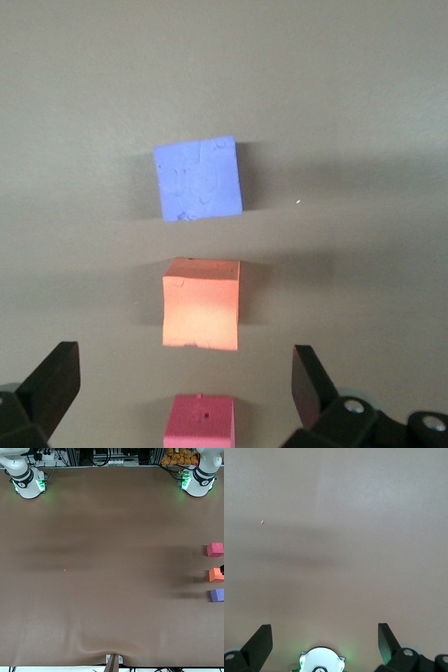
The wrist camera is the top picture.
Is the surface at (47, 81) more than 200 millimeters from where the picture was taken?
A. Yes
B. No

A

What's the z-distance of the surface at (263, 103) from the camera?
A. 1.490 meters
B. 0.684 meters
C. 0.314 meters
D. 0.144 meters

C

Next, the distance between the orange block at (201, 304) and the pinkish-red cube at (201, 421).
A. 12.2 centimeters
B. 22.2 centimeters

A

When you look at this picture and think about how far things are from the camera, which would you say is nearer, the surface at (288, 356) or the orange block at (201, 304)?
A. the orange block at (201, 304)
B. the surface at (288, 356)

A

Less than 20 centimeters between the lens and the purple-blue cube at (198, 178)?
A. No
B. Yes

A

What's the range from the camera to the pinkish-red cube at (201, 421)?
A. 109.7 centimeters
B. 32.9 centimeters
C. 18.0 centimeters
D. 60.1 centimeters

B

